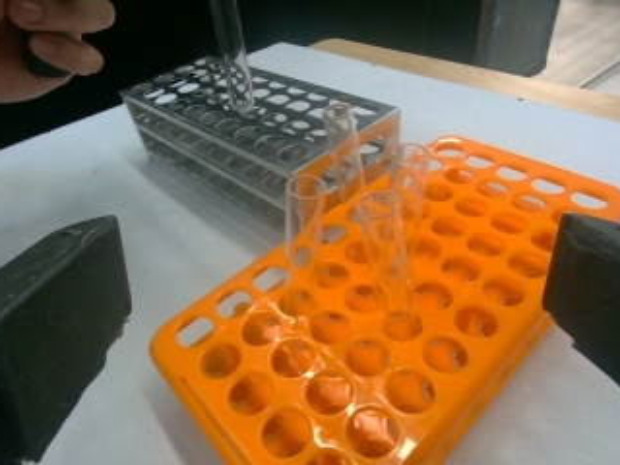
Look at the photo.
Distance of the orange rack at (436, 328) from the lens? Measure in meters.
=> 0.18 m or so.
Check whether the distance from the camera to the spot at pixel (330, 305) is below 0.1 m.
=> No
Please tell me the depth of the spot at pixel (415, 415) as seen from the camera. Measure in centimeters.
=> About 16 cm.
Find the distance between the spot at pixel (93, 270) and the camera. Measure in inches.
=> Somewhere near 3 in.
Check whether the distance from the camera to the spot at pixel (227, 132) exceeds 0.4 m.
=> No
